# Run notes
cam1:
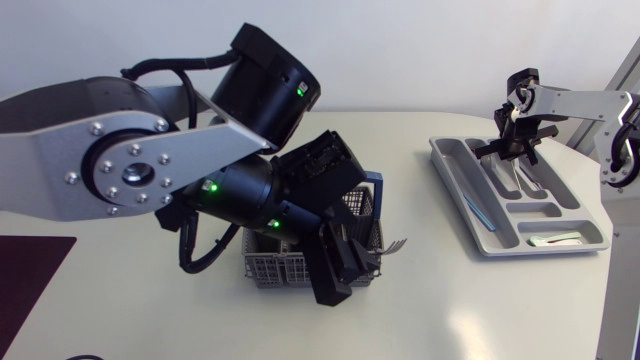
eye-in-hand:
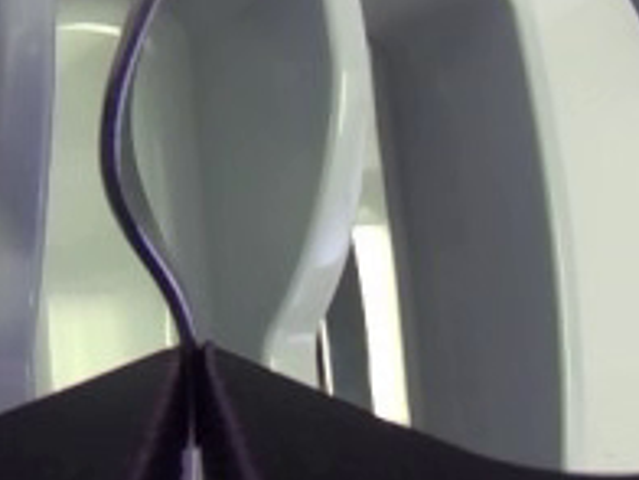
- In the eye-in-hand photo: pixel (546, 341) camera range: 180 mm
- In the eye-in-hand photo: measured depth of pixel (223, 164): 168 mm
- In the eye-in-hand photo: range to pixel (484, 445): 190 mm
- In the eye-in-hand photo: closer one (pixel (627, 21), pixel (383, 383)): pixel (383, 383)
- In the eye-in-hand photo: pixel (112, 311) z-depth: 163 mm
